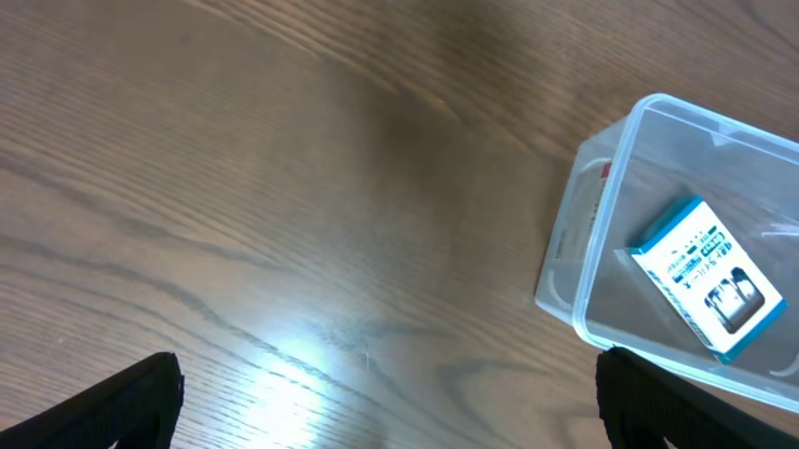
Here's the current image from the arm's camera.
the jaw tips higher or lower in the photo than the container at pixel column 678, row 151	lower
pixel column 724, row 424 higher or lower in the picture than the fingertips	lower
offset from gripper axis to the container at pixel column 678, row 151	256 millimetres to the right; 31 millimetres down
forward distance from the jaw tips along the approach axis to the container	296 millimetres
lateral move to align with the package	251 millimetres to the right
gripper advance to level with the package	234 millimetres
